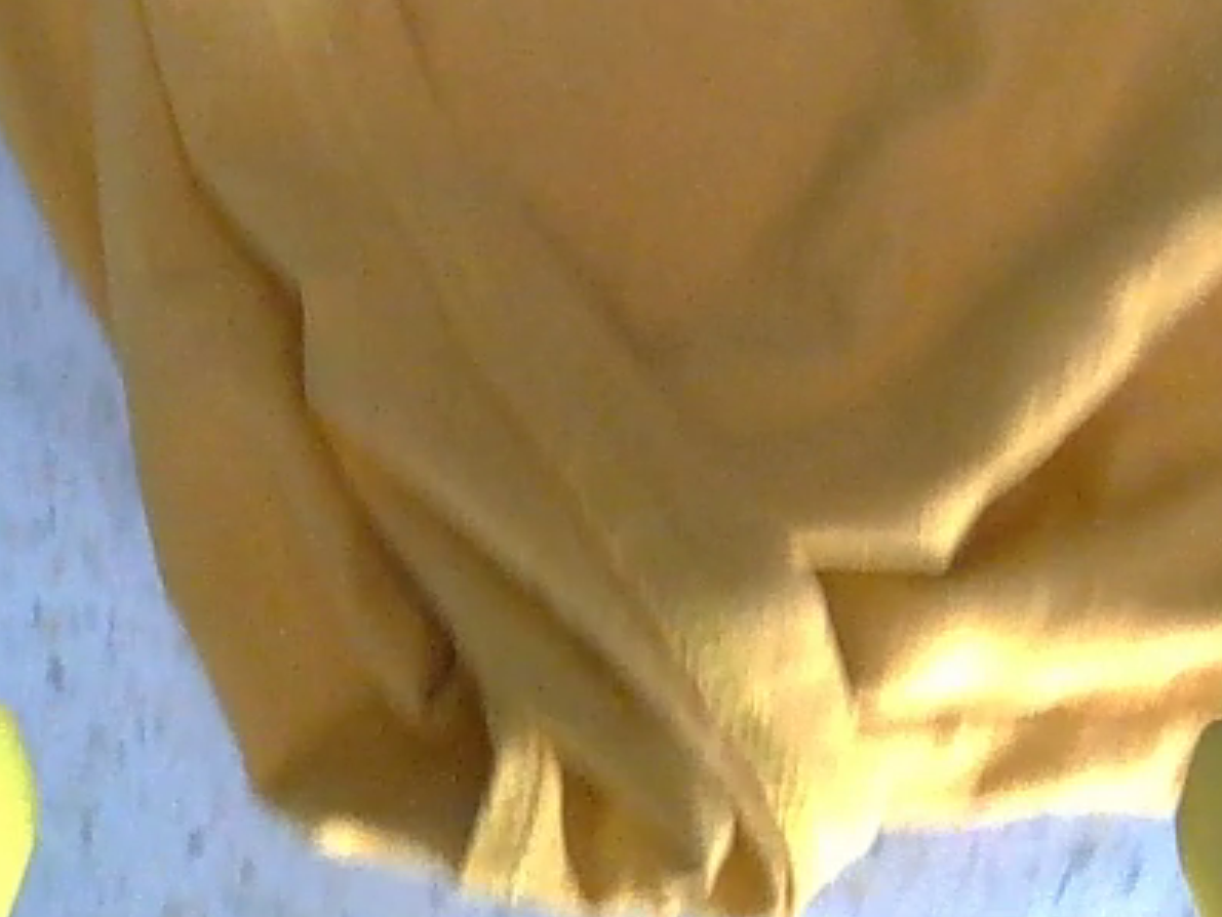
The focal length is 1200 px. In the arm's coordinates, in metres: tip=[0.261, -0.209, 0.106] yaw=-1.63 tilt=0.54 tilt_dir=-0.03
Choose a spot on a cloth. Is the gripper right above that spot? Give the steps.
Cloth: pixel (801, 180)
Spot straight below the gripper: (612, 642)
Error right in the image ≈ 0.028 m
Error up in the image ≈ 0.065 m
Image right, in the arm's axes = (cos(yaw), sin(yaw)) = (cos(-1.63), sin(-1.63)) = (-0.059, -0.998)
Image up, in the arm's axes = (-sin(yaw), cos(yaw)) = (0.998, -0.059)
Move = error right · image right + error up · image up = 0.028 · (-0.059, -0.998) + 0.065 · (0.998, -0.059) = (0.063, -0.032) m
Target = tip + move = (0.261, -0.209) + (0.063, -0.032) = (0.324, -0.241) m
Distance to move = √(0.063² + (-0.032)²) = 0.071 m
Lined up (within 0.02 m)? 0.071 ≥ 0.02, so no
